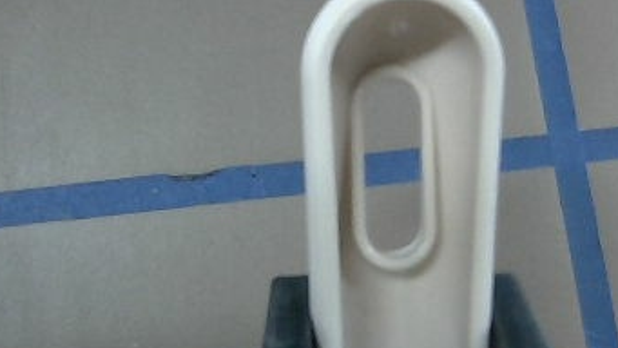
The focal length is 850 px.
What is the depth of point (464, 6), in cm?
13.4
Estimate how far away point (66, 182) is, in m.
0.239
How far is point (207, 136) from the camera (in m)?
0.246
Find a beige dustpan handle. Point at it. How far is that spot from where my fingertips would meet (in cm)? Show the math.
Where the fingertips would meet: pixel (397, 317), depth ≈ 15.9 cm
Beige dustpan handle: pixel (401, 318), depth ≈ 15.5 cm
Forward = object depth − fingertip depth = 15.5 − 15.9 = -0.4 cm
Right of the fingertips ≈ 0.0 cm
Down from the fingertips ≈ -0.1 cm
Straight-line distance = √(forward² + right² + down²) = √((-0.4)² + 0.0² + (-0.1)²) = 0.4 cm
